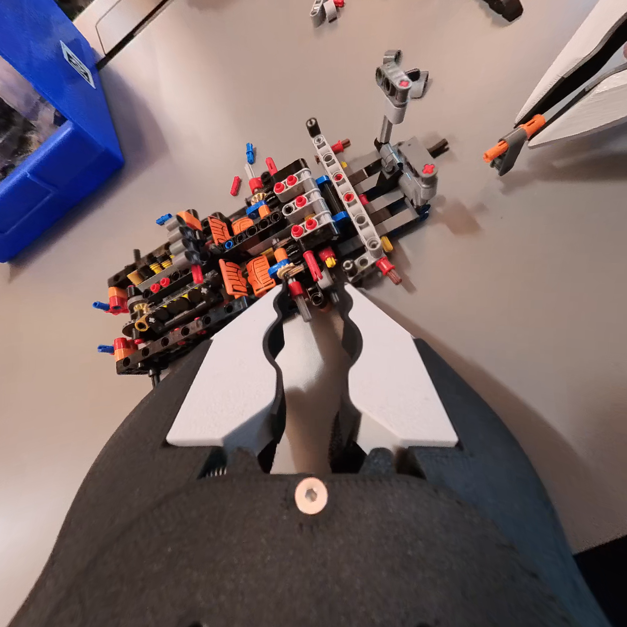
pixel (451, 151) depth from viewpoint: 6.2 inches
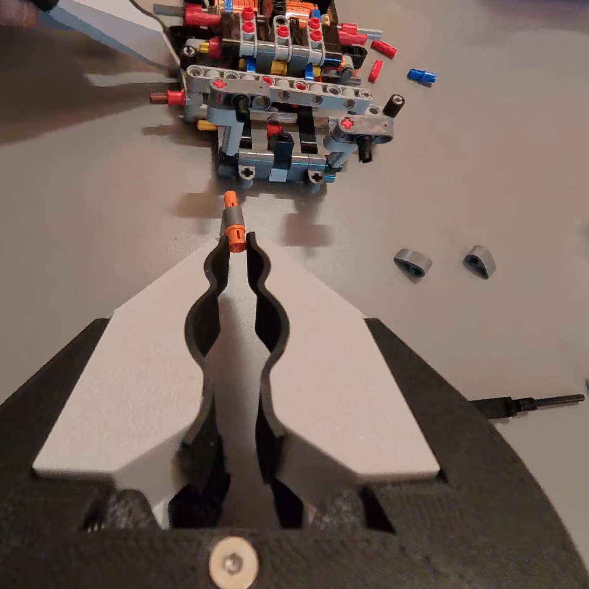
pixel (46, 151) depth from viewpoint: 6.6 inches
